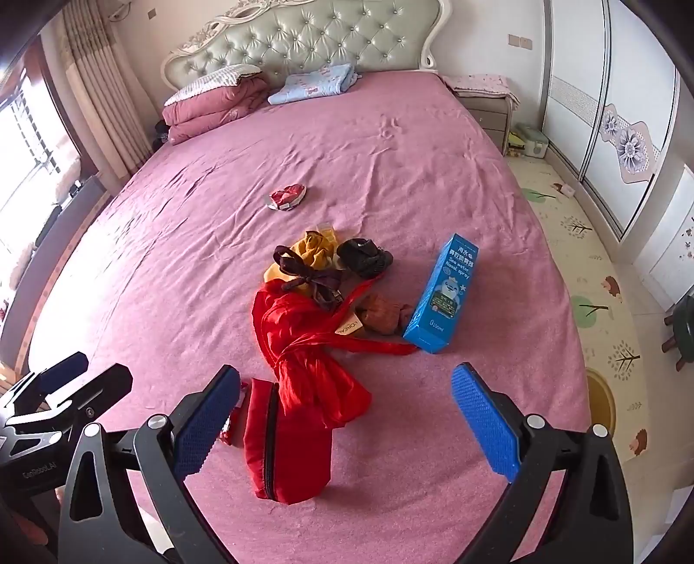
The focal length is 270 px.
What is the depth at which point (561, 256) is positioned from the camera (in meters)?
0.951

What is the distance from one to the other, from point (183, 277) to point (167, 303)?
70mm

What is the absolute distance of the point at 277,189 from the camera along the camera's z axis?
24.57 inches

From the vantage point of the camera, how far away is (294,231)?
1.704 feet

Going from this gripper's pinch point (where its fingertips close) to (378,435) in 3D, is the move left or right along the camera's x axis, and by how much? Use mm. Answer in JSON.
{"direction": "right", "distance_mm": 37}

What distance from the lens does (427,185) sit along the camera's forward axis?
53.0cm

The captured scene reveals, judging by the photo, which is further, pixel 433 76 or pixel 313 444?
pixel 433 76

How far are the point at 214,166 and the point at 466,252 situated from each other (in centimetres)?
92.5

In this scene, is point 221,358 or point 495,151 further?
point 495,151

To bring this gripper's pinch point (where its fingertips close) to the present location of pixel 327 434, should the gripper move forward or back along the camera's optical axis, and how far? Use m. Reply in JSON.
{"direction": "forward", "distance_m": 0.137}

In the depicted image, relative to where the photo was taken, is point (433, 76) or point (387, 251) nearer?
point (387, 251)

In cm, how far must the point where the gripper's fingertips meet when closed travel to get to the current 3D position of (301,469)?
19.4

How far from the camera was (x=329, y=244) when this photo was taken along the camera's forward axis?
382mm

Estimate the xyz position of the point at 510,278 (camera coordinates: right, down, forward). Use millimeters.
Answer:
(270, -22, 375)

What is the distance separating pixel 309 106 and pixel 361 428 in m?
1.348

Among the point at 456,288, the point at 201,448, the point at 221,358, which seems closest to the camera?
the point at 201,448

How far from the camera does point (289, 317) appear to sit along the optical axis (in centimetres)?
33.3

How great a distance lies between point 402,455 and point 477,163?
2.148ft

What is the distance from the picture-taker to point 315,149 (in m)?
0.727

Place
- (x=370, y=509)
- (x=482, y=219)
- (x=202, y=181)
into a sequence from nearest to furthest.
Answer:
(x=370, y=509), (x=482, y=219), (x=202, y=181)

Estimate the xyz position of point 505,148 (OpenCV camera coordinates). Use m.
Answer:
(1.100, -0.990, 1.393)

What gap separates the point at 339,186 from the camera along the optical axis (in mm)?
576

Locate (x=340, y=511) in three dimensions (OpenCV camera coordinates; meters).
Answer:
(-0.006, 0.255, 0.232)

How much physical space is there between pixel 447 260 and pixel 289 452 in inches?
12.24

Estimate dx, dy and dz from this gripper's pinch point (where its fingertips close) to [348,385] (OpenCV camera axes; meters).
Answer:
(0.003, 0.069, 0.160)

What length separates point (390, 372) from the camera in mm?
326

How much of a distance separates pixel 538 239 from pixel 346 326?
411 mm
